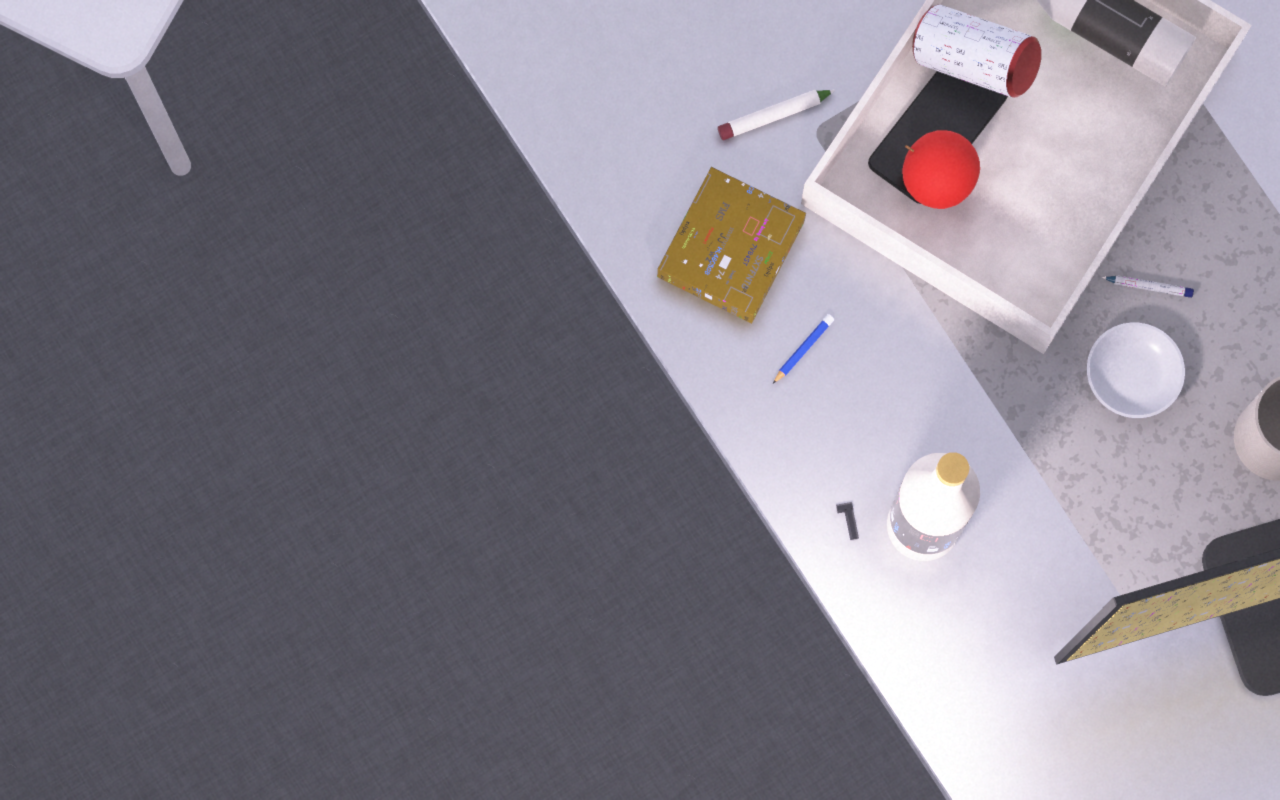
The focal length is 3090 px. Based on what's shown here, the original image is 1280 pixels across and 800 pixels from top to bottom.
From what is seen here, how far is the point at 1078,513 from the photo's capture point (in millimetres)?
3188

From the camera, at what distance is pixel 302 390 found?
411.3 centimetres

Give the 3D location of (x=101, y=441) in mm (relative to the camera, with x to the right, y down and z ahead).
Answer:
(-715, 55, 4097)

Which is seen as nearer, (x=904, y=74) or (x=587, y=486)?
(x=904, y=74)

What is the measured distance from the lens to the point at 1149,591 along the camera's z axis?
2.65m

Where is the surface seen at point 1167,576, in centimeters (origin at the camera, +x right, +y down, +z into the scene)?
(54.3, 18.2, 317.4)

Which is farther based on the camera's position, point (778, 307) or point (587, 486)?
point (587, 486)

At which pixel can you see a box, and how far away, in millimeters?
(731,245), 3212 millimeters

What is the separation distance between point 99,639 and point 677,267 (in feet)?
3.96

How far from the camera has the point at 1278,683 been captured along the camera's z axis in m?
3.14

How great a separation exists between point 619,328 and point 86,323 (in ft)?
2.34

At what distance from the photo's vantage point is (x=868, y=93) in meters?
3.21

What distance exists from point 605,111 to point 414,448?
36.75 inches

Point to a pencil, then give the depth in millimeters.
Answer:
[804, 347], 3217 millimeters

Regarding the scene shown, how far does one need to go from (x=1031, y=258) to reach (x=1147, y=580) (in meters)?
0.36

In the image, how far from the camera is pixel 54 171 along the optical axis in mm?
4177

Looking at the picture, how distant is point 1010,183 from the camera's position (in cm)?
326.1

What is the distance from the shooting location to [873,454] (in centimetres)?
320.1
